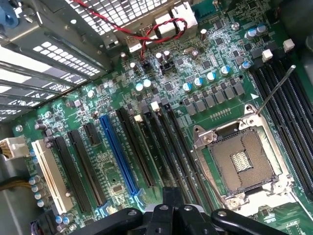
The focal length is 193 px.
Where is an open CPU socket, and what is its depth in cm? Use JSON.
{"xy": [242, 159], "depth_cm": 19.8}
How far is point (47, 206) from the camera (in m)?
0.226
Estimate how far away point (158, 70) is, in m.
0.209
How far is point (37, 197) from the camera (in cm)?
21.9
